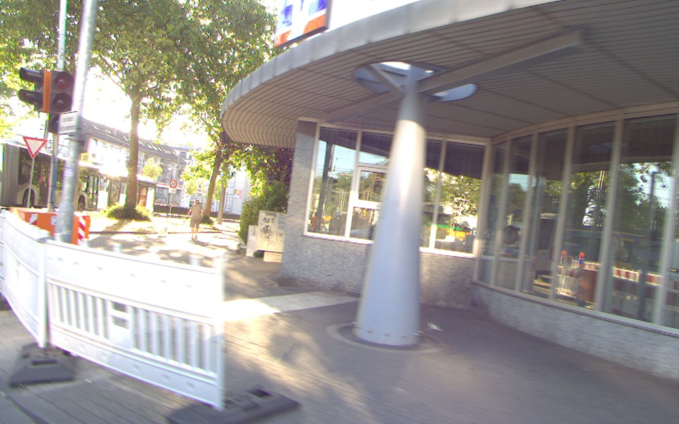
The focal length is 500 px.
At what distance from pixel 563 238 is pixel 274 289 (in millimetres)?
5020

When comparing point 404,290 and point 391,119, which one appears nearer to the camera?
point 404,290

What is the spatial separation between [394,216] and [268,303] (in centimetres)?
278

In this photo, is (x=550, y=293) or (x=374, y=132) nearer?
(x=550, y=293)

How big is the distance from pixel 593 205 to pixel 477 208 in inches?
102

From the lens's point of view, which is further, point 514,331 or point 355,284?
point 355,284

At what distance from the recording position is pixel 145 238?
1726 cm

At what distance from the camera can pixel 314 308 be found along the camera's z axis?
24.9 feet

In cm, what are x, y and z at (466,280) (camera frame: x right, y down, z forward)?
(229, 120, 884)

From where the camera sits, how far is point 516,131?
26.2ft

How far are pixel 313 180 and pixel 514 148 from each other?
361cm

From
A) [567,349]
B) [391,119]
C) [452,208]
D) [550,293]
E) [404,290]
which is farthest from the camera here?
[452,208]

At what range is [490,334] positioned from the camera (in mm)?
6838

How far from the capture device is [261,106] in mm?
8823

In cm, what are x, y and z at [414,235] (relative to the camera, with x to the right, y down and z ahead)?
(91, 27, 595)

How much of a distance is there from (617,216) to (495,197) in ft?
9.96

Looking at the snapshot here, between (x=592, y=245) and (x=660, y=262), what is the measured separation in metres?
0.92

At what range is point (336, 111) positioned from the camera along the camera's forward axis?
27.3ft

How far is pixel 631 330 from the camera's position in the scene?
5.65 meters

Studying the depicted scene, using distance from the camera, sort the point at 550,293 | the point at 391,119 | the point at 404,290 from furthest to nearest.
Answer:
the point at 391,119 → the point at 550,293 → the point at 404,290

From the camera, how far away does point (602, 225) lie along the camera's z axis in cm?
647

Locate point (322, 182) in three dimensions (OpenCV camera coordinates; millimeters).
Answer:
(-320, -541, 9459)

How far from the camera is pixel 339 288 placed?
9.13m
